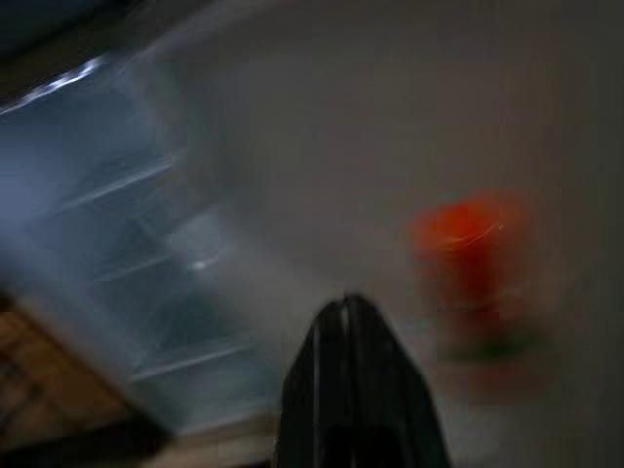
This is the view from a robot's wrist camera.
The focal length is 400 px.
Q: I want to know how far the spot at column 89, row 357 is from the camera. Give it in mm. Return JSON.
A: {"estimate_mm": 875}
Q: I need to know which is nearer the camera, the spot at column 117, row 358 or the spot at column 420, row 407. Return JSON.
A: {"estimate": "spot at column 420, row 407"}
Q: Need to know the nearer one: the spot at column 290, row 394 or the spot at column 107, row 384. Return JSON.
A: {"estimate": "spot at column 290, row 394"}
